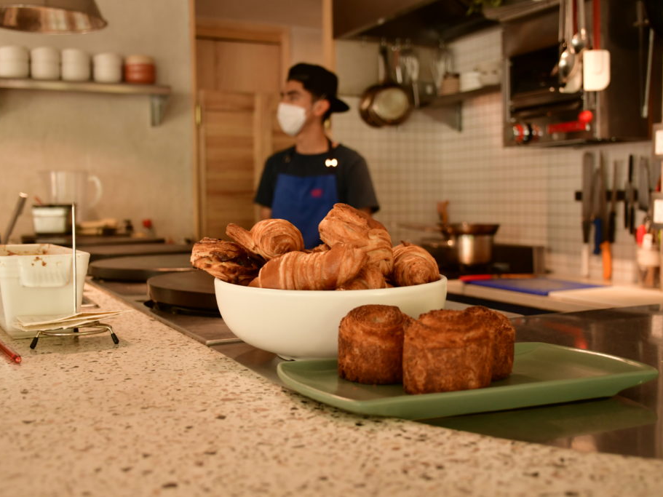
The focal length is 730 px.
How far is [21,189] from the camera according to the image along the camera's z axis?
4.04 meters

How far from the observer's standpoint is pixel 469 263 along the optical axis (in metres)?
3.35

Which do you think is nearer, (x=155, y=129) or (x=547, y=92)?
(x=547, y=92)

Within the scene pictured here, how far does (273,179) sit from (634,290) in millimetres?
1648

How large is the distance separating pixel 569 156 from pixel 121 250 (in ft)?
7.18

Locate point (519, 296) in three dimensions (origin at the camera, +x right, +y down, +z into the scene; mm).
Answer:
(725, 185, 2823)

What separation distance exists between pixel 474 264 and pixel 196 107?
2.06 meters

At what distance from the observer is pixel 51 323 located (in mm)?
967

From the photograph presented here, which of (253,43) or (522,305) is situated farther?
(253,43)

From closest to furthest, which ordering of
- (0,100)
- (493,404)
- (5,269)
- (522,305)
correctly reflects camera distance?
(493,404) → (5,269) → (522,305) → (0,100)

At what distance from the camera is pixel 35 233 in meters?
3.61

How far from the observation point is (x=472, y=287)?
3.02 meters

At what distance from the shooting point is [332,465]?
54 centimetres

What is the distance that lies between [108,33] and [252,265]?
3.70m

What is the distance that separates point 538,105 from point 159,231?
2355 millimetres

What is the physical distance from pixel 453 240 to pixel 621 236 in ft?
2.41

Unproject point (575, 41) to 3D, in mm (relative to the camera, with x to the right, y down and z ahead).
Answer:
(891, -758, 2682)

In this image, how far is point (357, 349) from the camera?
2.29ft

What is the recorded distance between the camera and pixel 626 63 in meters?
2.90

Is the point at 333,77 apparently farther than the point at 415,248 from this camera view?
Yes

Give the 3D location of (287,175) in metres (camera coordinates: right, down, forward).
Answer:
(-0.20, -0.34, 3.38)

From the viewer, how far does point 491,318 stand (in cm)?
71

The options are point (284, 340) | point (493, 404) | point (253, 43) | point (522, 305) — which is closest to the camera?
point (493, 404)
